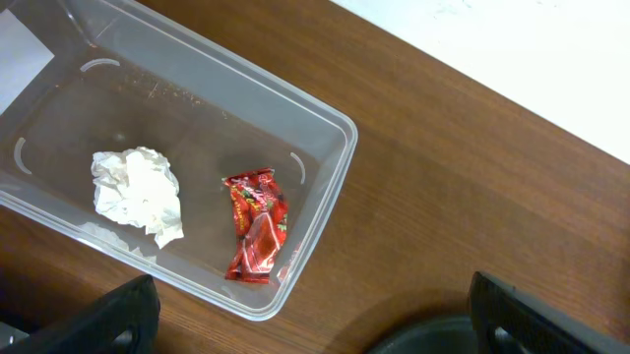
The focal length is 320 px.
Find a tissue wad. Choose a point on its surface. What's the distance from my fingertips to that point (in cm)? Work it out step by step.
Where the fingertips would meet: pixel (313, 290), depth ≈ 9.5 cm
Tissue wad: pixel (136, 200), depth ≈ 29.4 cm
Forward = object depth − fingertip depth = 29.4 − 9.5 = 19.9 cm
Right of the fingertips ≈ -16.6 cm
Down from the fingertips ≈ -1.3 cm
Distance = √(forward² + right² + down²) = √(19.9² + (-16.6)² + (-1.3)²) = 25.9 cm
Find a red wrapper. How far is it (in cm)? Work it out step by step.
Pixel: (259, 203)
Edge pixels: (255, 171), (257, 282)
Size in pixels = √((257 − 255)² + (282 − 171)²) = 111 px
Actual size ≈ 10.9 cm
Distance from the camera = focal length × actual size ÷ size in pixels = 320 × 10.9 ÷ 111 = 31.4 cm
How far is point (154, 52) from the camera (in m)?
0.327
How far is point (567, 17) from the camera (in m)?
0.339
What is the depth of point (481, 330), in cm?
8.8
